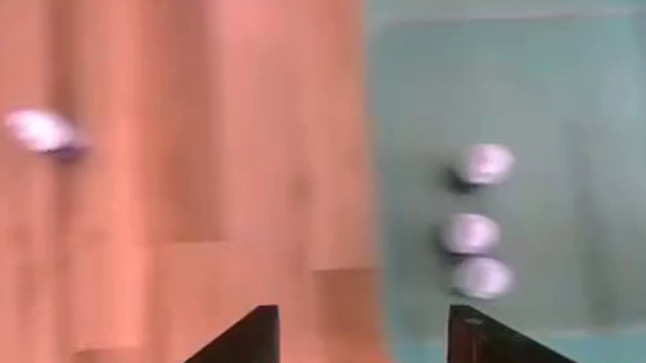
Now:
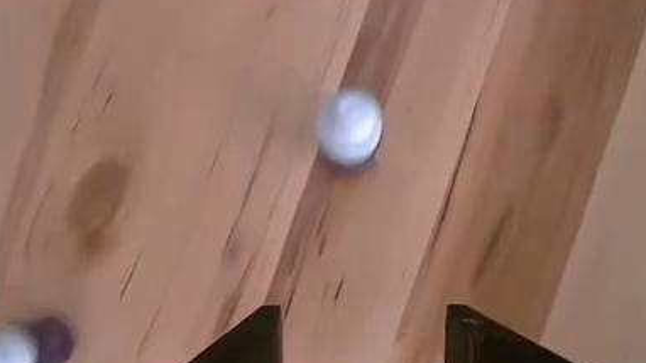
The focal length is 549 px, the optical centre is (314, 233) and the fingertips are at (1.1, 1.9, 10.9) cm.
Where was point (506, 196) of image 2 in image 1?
[172, 137]
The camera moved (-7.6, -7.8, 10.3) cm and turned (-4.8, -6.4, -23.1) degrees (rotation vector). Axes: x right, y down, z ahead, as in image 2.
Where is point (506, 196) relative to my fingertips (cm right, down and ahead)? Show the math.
Same point in image 1: (172, 137)
Lens distortion: small
With the camera's turn undone = (172, 137) rotated by (4.8, 6.4, 23.1) degrees = (290, 56)
Shift in x = 290 - 506 = -216 px
Pixels from centre = 290 - 314 = -24 px
Depth = (focal length × move right - pixels from centre × move ahead) / shift = (549 × (-7.6) - (-24) × 10.3) / (-216) = (-4172.4 - (-247.2)) / (-216) = -3925.2 / (-216) = 18.2 cm
Right of the camera = (x - centre x) × depth / focal length = (506 - 314) × 18.2 / 549 = 6.4 cm
Down from the camera = (y - centre y) × depth / focal length = (196 - 233) × 18.2 / 549 = -1.2 cm
From the fingertips = (right, down, depth) - fingertips = (6.4, -1.2, 18.2) - (1.1, 1.9, 10.9) = (5.3, -3.1, 7.3) cm
Is that point where the fingertips would close? no
